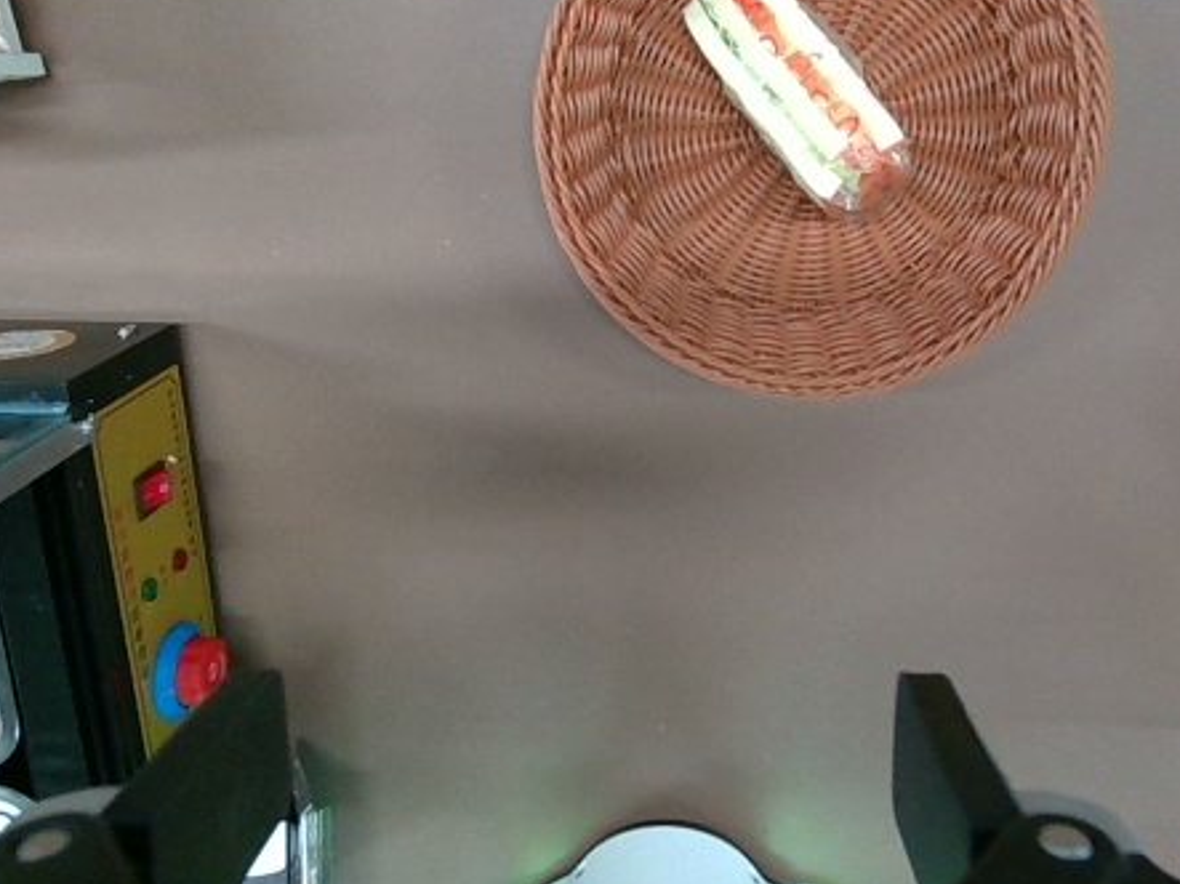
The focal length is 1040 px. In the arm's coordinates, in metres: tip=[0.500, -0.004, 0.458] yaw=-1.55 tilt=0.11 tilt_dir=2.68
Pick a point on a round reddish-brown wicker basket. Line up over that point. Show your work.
Round reddish-brown wicker basket: at (643, 227)
Spot straight below the gripper: (690, 242)
Offset right in the image ≈ -0.027 m
Offset up in the image ≈ 0.010 m
Image right, in the arm's axes = (cos(yaw), sin(yaw)) = (cos(-1.55), sin(-1.55)) = (0.021, -1.000)
Image up, in the arm's axes = (-sin(yaw), cos(yaw)) = (1.000, 0.021)
Move = offset right · image right + offset up · image up = -0.027 · (0.021, -1.000) + 0.010 · (1.000, 0.021) = (0.009, 0.027) m
New position = tip + move = (0.500, -0.004) + (0.009, 0.027) = (0.509, 0.023) m
Length of the move = √(0.009² + 0.027²) = 0.028 m
Already lined up (within 0.02 m)? 0.028 ≥ 0.02, so no
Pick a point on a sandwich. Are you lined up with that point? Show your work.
Sandwich: at (797, 83)
Spot straight below the gripper: (690, 242)
Offset right in the image ≈ 0.054 m
Offset up in the image ≈ 0.089 m
Image right, in the arm's axes = (cos(yaw), sin(yaw)) = (cos(-1.55), sin(-1.55)) = (0.021, -1.000)
Image up, in the arm's axes = (-sin(yaw), cos(yaw)) = (1.000, 0.021)
Move = offset right · image right + offset up · image up = 0.054 · (0.021, -1.000) + 0.089 · (1.000, 0.021) = (0.090, -0.052) m
New position = tip + move = (0.500, -0.004) + (0.090, -0.052) = (0.590, -0.056) m
Length of the move = √(0.090² + (-0.052)²) = 0.104 m
Lined up (within 0.02 m)? 0.104 ≥ 0.02, so no
